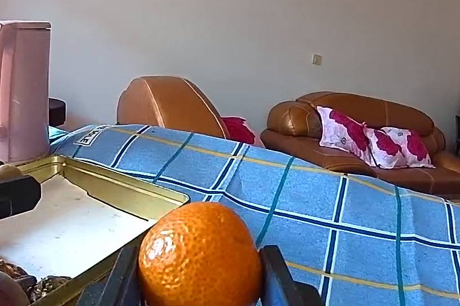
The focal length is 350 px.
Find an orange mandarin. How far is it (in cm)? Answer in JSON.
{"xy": [201, 266], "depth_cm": 9.7}
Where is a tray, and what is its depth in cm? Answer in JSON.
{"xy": [138, 191], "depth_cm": 36.9}
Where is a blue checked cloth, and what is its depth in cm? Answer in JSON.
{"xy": [448, 284], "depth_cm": 27.6}
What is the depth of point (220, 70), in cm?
264.6
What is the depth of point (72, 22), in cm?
226.5
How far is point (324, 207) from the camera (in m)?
0.390
